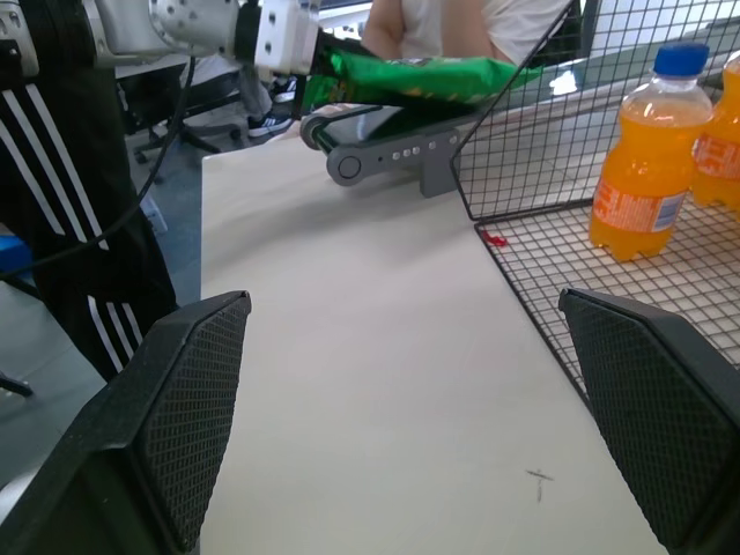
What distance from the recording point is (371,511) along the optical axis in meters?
0.243

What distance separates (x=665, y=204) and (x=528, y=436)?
0.666ft

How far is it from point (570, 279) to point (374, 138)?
8.69 inches

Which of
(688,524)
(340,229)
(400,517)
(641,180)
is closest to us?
(688,524)

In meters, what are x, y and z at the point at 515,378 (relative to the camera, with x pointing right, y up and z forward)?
(0.098, -0.068, 0.300)

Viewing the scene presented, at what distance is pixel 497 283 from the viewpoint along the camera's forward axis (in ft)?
1.219

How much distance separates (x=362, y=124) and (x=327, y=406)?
0.300 meters

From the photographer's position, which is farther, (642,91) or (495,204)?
(495,204)

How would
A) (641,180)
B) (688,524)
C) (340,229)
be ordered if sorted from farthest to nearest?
(340,229), (641,180), (688,524)

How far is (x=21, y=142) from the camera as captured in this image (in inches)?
17.23

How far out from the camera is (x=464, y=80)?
0.442 m

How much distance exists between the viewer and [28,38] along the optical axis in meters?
0.329

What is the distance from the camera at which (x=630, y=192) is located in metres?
0.336

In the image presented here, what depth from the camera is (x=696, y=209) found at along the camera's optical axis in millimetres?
419

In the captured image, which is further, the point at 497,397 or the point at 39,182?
the point at 39,182

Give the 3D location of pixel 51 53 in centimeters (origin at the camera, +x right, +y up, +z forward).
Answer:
(-24.4, 17.2, 34.8)

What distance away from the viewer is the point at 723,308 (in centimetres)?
32.6

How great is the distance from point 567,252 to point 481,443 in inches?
7.95

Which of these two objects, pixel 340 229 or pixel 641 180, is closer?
pixel 641 180

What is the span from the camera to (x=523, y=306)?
1.144ft

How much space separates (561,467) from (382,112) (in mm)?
387

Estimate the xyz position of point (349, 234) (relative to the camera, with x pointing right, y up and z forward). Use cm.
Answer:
(-1.6, 4.1, 45.1)
